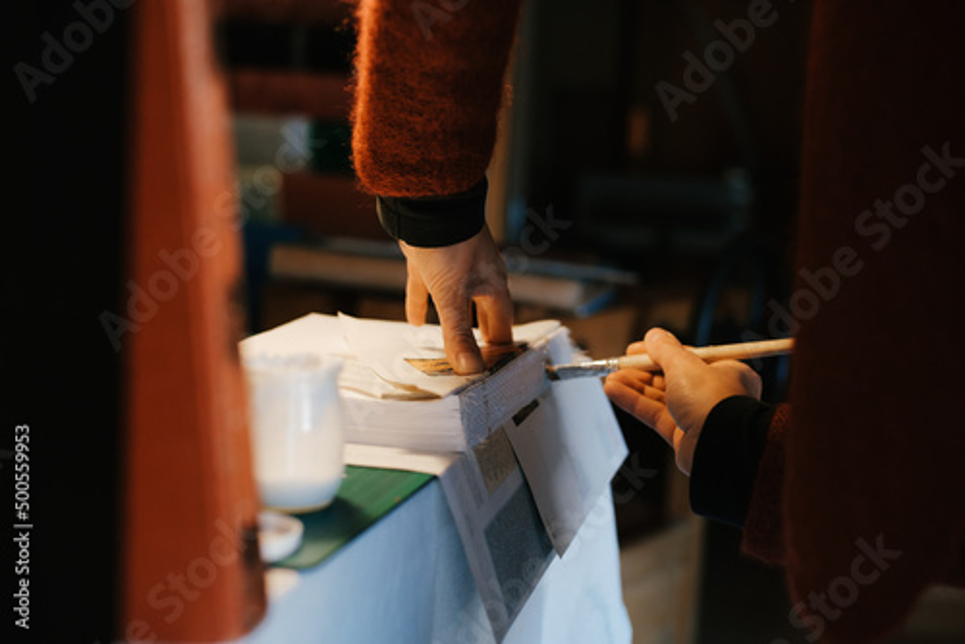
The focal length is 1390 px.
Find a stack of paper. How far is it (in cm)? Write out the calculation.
Location: (419, 376)
Endpoints: (242, 349), (539, 392)
Span in pixels = √((539 - 242)² + (392 - 349)²) = 300 px
Real span ≈ 24.6 cm
Distance = focal length · real span / span in pixels = 1390 · 24.6 / 300 = 114.0 cm
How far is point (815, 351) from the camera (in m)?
0.862
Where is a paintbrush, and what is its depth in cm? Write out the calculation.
Location: (653, 367)
Endpoints: (547, 373), (792, 344)
Span in pixels = √((792 - 547)² + (373 - 344)²) = 247 px
Real span ≈ 20.3 cm
Distance = focal length · real span / span in pixels = 1390 · 20.3 / 247 = 114.2 cm
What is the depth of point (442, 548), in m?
1.064
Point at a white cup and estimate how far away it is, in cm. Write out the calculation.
Location: (296, 430)
Endpoints: (290, 355), (302, 511)
Span in pixels = √((302 - 290)² + (511 - 355)²) = 156 px
Real span ≈ 10.6 cm
Distance = focal length · real span / span in pixels = 1390 · 10.6 / 156 = 94.4 cm
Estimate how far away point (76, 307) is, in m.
0.805
